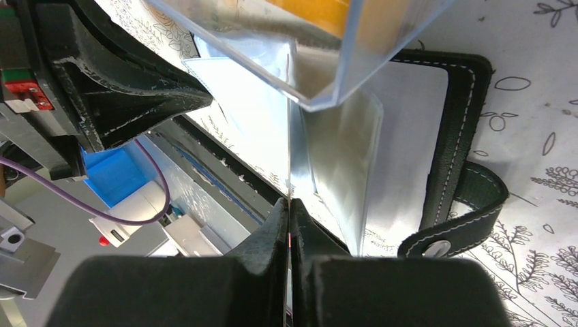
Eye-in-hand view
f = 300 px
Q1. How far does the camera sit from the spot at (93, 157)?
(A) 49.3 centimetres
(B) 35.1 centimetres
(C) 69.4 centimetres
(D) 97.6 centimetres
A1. (C)

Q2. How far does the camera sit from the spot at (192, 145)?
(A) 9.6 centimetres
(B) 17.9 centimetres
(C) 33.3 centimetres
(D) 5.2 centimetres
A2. (C)

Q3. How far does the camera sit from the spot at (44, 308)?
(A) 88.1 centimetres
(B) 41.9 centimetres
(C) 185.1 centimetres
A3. (C)

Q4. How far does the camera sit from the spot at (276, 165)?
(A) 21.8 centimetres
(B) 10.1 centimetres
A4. (A)

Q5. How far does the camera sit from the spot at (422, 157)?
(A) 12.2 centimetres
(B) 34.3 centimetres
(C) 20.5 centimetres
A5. (A)

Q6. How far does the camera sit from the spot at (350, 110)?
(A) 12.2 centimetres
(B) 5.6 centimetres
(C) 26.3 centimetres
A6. (A)

